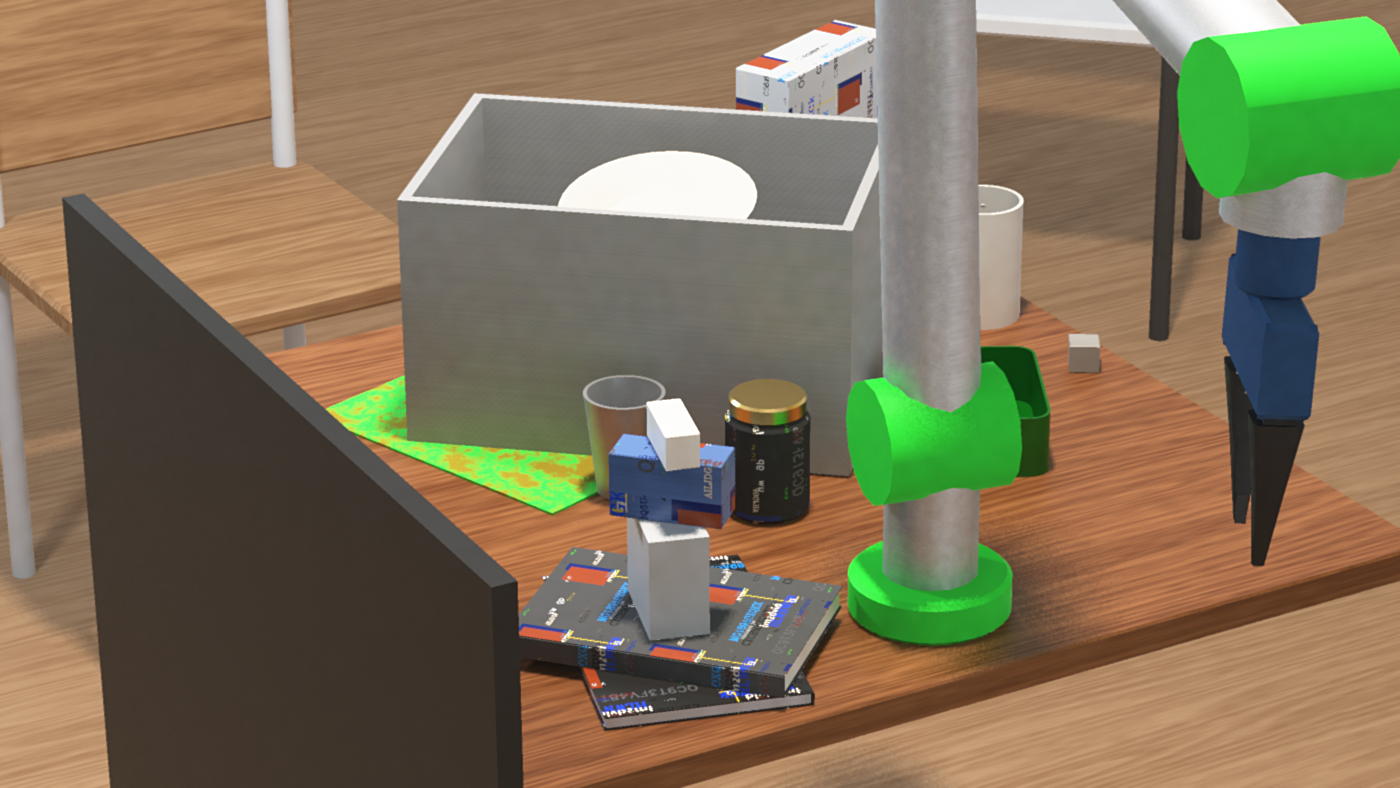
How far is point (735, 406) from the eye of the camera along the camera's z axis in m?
3.04

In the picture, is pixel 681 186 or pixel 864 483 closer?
pixel 864 483

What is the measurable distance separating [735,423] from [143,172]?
2999mm

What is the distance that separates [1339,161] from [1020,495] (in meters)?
0.91

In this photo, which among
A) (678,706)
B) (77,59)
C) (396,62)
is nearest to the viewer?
(678,706)

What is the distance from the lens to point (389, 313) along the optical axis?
5.37 metres

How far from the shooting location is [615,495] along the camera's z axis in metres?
2.82

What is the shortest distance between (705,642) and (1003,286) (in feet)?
2.32

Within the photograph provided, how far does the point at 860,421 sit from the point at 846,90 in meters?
0.68

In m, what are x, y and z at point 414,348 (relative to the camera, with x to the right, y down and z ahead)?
(-0.240, -0.038, 3.173)

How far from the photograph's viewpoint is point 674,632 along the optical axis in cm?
282.8

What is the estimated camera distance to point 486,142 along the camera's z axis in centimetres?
335.9

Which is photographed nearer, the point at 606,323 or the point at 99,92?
the point at 606,323

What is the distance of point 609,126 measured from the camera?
332.9 cm

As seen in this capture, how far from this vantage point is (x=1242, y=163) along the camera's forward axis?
7.277ft

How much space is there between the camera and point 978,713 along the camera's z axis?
14.141 feet

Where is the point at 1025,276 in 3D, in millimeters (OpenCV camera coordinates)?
(472, -170, 5480)
